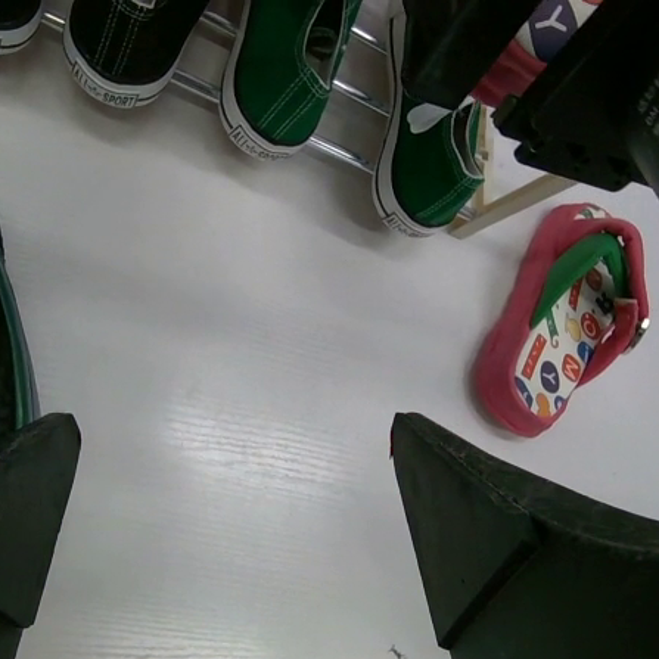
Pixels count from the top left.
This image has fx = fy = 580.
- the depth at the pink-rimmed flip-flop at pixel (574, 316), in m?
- Close to 0.501 meters.
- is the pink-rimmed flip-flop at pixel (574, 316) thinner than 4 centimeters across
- No.
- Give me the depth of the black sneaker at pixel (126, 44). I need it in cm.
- Approximately 29.7 centimeters.
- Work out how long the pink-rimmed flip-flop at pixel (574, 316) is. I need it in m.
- It's about 0.195 meters long.
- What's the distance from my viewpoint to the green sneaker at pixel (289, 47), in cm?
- Somewhere near 34.3 centimeters.
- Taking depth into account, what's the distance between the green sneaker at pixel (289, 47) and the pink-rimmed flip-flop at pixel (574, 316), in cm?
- ~33.7 centimeters
